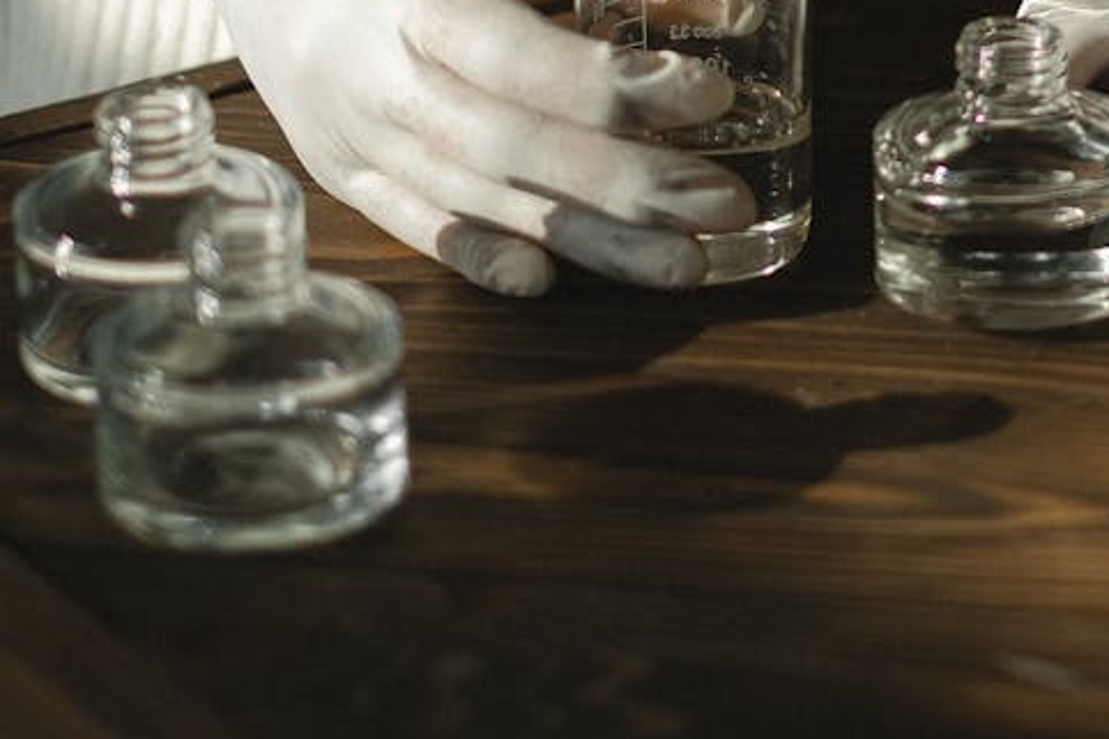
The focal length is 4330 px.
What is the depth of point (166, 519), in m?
0.885
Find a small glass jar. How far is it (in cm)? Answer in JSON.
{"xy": [249, 390], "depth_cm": 88.9}
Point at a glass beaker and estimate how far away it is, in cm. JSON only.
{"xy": [714, 14], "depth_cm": 103.0}
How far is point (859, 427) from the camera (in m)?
0.931
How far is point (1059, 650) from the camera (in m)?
0.848
